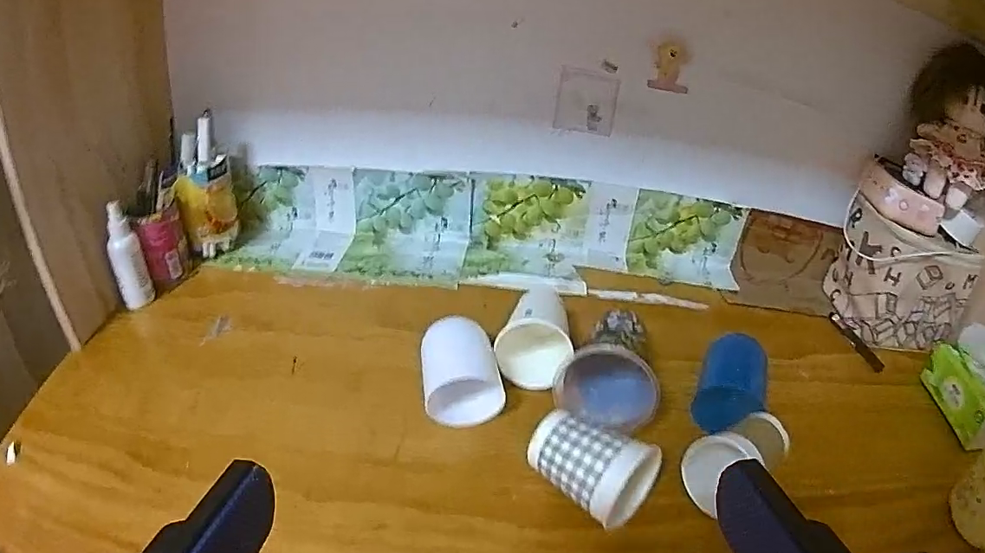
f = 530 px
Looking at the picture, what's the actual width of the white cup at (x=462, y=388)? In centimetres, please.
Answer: 6.2 cm
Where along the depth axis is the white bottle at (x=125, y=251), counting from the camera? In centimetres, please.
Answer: 49.8 cm
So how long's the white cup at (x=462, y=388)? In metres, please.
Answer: 0.097 m
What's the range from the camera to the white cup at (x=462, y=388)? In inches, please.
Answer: 17.3 in
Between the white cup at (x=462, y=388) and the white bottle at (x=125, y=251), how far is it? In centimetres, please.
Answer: 41.4 cm
